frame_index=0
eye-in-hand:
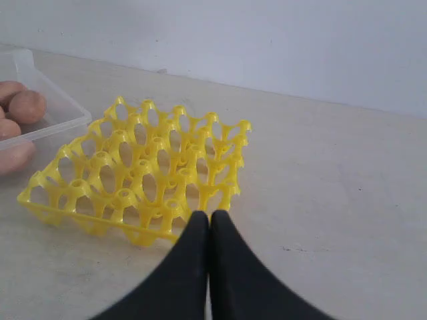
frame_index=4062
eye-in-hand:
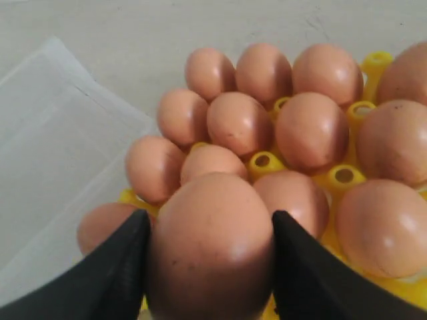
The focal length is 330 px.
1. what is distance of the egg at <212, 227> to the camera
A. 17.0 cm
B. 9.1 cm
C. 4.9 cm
B
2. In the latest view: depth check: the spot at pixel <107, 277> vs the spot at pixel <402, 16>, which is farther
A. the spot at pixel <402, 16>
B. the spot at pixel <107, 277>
A
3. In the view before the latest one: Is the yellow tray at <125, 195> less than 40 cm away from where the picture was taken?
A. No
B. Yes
B
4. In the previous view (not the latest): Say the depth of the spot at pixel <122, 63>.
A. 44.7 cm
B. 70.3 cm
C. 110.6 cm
B
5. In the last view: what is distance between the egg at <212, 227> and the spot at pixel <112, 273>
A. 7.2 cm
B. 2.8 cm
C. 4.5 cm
B
